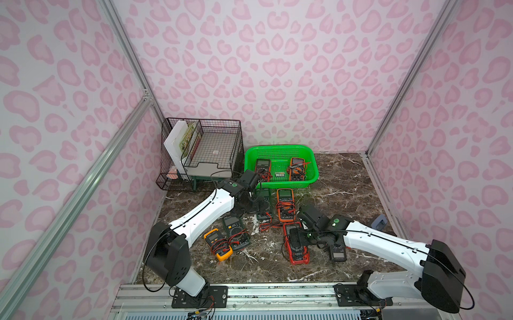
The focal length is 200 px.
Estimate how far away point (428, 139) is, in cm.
83.8
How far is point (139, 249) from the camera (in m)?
0.911
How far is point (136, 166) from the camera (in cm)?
89.2
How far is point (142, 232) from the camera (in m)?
0.934
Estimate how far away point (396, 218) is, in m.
0.987
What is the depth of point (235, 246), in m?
0.840
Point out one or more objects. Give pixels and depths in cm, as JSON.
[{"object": "yellow multimeter", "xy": [219, 246], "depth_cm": 82.6}, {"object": "dark green multimeter", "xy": [236, 228], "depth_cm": 89.3}, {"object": "white board in rack", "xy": [172, 143], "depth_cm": 90.6}, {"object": "black wire mesh rack", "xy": [195, 149], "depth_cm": 103.7}]
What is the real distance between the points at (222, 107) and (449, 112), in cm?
95.7
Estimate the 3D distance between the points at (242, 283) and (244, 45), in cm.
96.2
